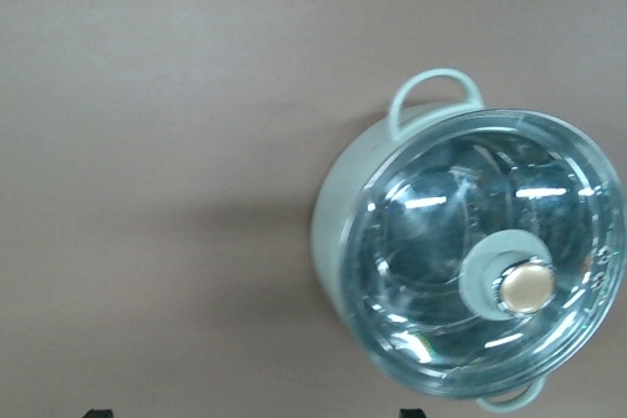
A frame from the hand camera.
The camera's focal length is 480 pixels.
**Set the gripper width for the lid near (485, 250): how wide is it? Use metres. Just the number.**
0.237

